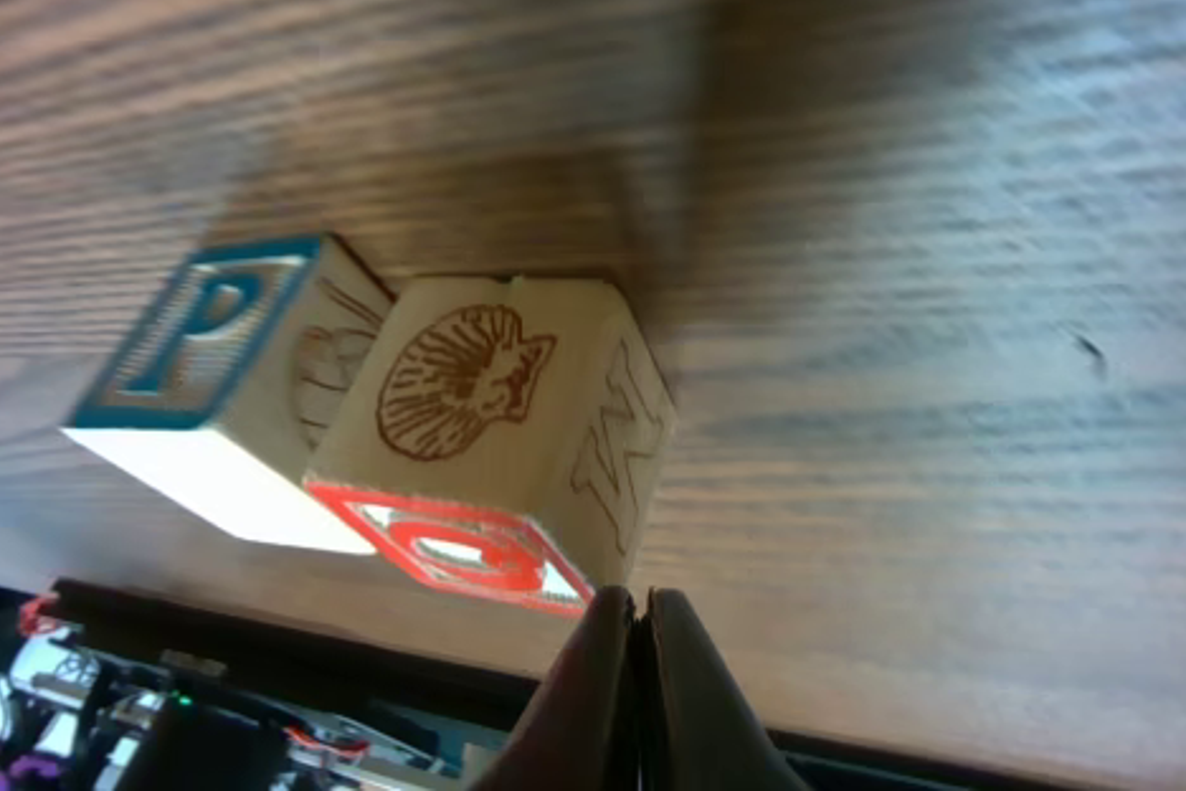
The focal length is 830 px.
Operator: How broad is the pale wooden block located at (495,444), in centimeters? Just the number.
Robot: 3.9
